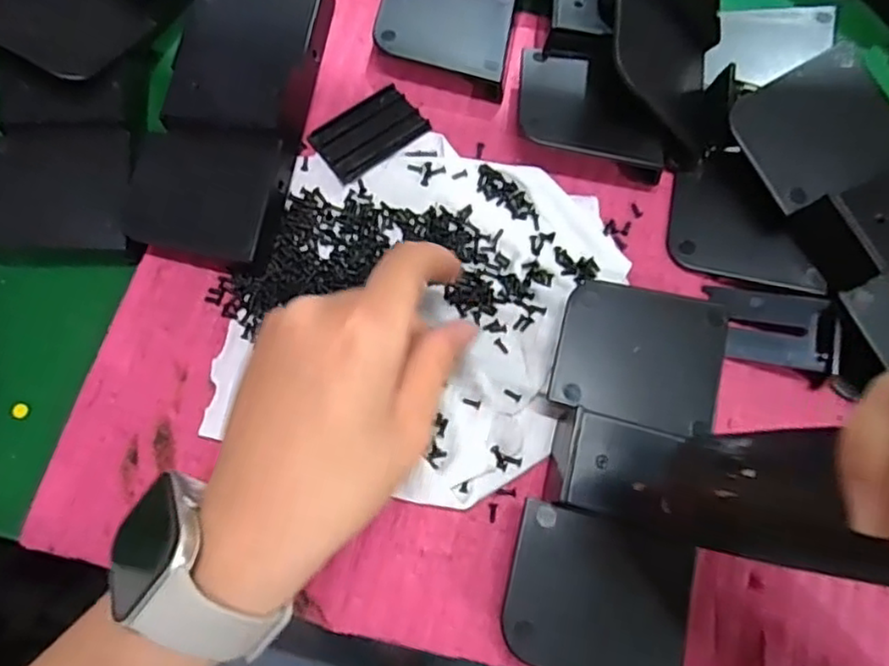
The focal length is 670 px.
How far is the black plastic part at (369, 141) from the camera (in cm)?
34.7
